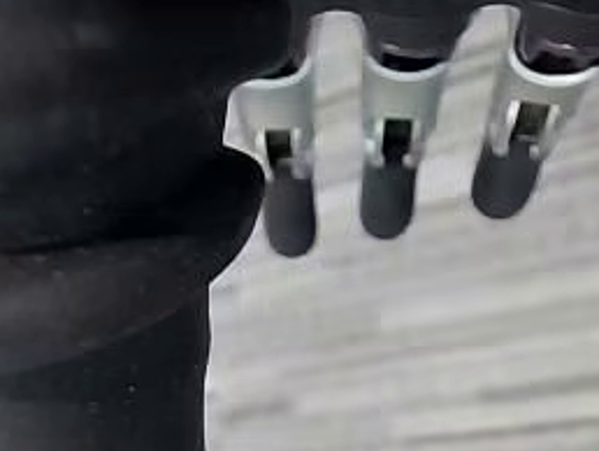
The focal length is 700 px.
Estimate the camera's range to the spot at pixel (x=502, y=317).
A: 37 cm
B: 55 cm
B
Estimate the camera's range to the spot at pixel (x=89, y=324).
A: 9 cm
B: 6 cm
B
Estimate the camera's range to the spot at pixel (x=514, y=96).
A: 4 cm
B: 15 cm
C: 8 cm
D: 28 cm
B
